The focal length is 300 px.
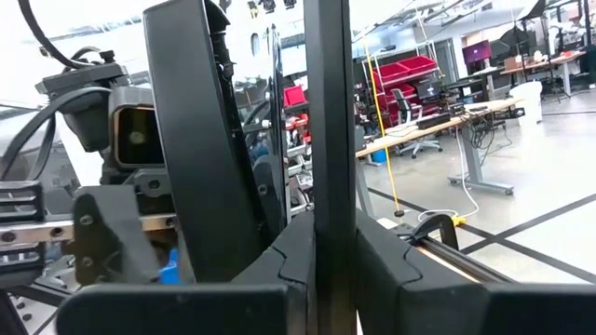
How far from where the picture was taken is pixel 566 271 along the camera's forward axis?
1563mm

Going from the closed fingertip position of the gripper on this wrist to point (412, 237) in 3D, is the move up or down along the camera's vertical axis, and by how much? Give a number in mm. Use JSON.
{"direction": "down", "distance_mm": 124}

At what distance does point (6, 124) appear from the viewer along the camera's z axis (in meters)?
3.78

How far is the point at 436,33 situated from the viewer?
15.897ft

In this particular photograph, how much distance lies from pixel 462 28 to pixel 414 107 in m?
1.56

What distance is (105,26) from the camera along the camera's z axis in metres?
3.54

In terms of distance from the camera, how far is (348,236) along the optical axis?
0.08 metres

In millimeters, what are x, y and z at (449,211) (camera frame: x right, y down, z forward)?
(1303, 367, 2596)

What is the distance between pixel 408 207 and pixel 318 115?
3.04 metres

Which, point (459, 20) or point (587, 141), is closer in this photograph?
point (587, 141)

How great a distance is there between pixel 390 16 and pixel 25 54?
16.634 feet

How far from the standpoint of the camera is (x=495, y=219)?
7.416 feet

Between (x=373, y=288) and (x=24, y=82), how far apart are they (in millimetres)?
5099

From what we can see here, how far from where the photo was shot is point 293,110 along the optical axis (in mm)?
2230

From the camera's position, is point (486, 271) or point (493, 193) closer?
point (486, 271)

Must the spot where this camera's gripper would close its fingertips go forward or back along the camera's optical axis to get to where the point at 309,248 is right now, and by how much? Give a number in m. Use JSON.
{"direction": "back", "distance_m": 0.036}

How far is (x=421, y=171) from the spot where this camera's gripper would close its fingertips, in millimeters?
4089

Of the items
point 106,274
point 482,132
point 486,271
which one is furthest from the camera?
point 482,132

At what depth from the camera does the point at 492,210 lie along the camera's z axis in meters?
2.38

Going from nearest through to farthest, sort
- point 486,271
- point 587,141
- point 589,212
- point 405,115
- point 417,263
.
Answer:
point 417,263, point 486,271, point 589,212, point 587,141, point 405,115

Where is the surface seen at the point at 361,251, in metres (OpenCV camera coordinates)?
(0.017, 0.022, 0.081)

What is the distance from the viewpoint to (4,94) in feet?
11.82

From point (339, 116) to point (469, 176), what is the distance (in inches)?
135.18

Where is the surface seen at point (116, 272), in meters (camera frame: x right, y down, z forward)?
(-0.097, 0.054, 0.158)

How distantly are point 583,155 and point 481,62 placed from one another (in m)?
2.42

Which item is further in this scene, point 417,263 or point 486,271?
point 486,271

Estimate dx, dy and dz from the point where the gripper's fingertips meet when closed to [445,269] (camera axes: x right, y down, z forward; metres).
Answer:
(0.020, 0.002, -0.047)
